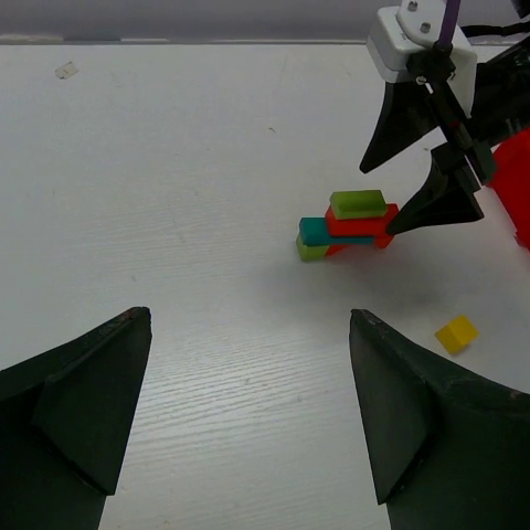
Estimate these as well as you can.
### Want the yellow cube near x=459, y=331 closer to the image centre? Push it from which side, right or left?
Right

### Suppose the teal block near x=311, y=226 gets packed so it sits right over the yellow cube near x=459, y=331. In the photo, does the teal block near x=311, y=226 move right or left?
Right

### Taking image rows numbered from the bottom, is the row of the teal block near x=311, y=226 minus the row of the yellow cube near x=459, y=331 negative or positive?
Positive

